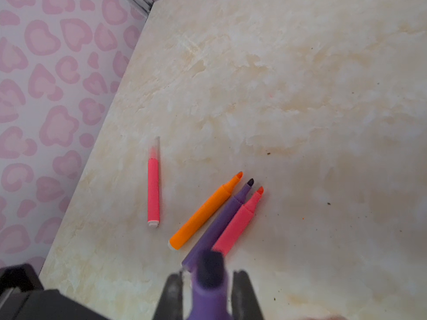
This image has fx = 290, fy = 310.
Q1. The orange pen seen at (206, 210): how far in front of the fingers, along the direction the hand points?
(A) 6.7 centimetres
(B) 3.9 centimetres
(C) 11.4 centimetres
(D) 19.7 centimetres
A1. D

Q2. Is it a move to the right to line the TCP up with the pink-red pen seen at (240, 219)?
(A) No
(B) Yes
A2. B

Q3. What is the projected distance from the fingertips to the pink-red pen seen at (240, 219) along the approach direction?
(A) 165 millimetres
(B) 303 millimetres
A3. A

